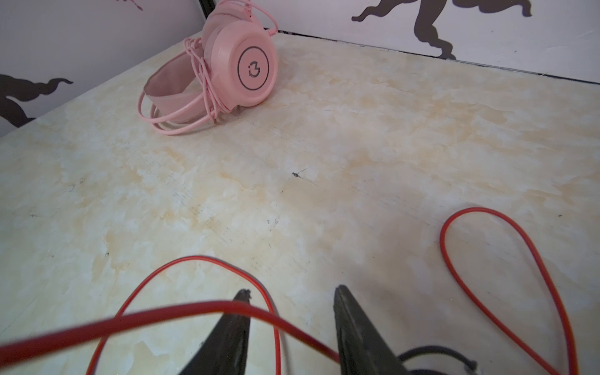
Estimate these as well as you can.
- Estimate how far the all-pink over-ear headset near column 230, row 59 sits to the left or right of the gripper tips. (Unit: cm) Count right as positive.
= -7.1
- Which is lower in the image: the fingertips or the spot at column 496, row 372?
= the spot at column 496, row 372
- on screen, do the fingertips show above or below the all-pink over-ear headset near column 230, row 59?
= below
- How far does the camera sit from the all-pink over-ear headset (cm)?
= 25.8
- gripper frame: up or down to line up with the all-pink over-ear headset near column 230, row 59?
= up
